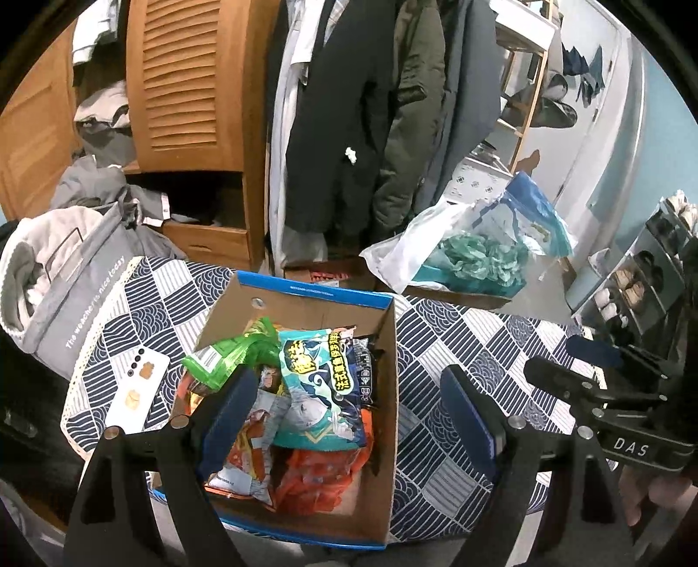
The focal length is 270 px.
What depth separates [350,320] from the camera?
39.4 cm

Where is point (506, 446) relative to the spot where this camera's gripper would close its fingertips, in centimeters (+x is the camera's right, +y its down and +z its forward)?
(4.9, 1.2, -6.8)

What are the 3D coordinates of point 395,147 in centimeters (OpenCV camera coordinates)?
(9.7, -29.6, 47.7)

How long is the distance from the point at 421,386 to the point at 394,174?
402 millimetres

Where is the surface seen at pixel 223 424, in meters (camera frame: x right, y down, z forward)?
(-0.043, 0.045, 0.077)

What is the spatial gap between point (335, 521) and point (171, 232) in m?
0.929

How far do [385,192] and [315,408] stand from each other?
45.8 cm

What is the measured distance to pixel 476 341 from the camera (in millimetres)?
458

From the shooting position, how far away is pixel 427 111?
1.325 ft

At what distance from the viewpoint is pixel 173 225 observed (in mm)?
747

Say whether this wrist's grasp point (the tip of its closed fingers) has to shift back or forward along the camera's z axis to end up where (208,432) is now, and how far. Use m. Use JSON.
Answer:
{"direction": "back", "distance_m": 0.063}

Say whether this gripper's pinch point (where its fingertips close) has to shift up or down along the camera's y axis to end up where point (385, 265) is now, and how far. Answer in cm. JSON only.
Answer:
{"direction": "up", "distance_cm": 9.9}

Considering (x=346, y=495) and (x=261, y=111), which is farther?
(x=261, y=111)

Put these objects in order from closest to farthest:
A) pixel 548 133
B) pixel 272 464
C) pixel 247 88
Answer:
pixel 272 464
pixel 247 88
pixel 548 133

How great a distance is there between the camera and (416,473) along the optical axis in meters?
0.289

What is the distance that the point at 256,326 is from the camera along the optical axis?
0.305 meters

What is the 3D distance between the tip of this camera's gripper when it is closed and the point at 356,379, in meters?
0.146

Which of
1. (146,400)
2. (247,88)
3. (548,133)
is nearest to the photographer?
(146,400)

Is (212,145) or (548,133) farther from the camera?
(548,133)

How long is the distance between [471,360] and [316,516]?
0.359m

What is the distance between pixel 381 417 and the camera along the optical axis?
28.6 cm

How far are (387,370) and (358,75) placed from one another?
0.537 m

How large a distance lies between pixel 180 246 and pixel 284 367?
0.781 meters

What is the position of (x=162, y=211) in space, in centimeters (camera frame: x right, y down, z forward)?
(-62.6, -28.1, 71.9)

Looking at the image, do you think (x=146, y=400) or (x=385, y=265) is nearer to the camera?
(x=146, y=400)

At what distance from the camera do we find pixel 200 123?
0.494 metres

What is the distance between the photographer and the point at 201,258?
842 millimetres
